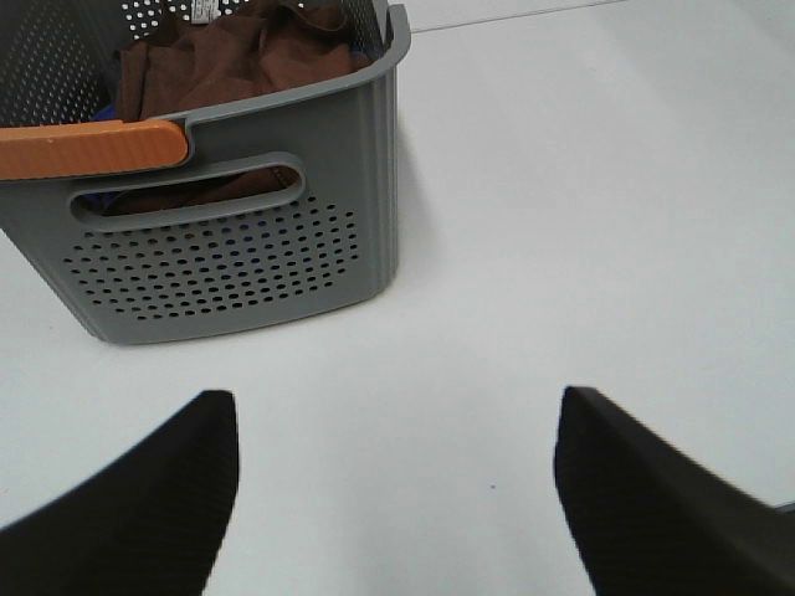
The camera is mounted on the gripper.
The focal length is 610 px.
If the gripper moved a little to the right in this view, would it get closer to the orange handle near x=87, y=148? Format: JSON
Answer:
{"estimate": "no"}
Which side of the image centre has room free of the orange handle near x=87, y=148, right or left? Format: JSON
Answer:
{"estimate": "right"}
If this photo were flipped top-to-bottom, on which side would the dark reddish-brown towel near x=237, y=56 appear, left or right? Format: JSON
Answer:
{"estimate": "left"}
